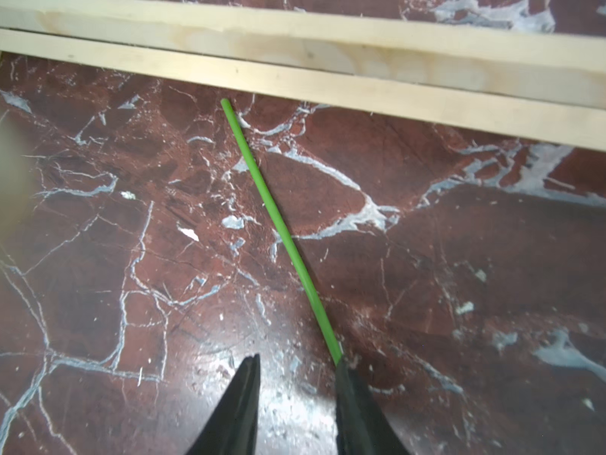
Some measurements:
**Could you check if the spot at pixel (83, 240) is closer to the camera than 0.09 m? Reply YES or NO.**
NO.

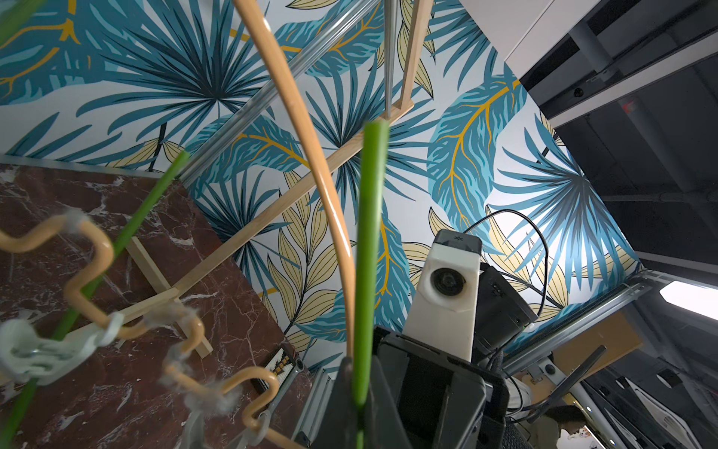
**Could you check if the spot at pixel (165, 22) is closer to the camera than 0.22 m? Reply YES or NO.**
NO.

